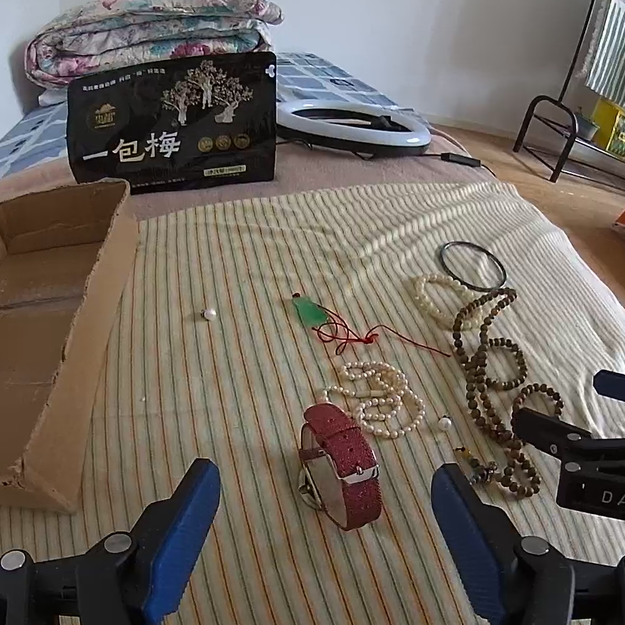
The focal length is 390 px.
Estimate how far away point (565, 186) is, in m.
1.444
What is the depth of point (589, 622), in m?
0.162
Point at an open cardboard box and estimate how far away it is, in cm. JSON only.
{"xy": [95, 324], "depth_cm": 20.7}
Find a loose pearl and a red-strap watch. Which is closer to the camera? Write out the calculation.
Loose pearl: pixel (210, 315), depth ≈ 26.4 cm
Red-strap watch: pixel (342, 467), depth ≈ 16.2 cm
Depths: 16.2 < 26.4
Closer to the camera: red-strap watch
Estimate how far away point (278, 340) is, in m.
0.261
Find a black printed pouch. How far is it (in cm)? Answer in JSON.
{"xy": [173, 128], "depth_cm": 33.2}
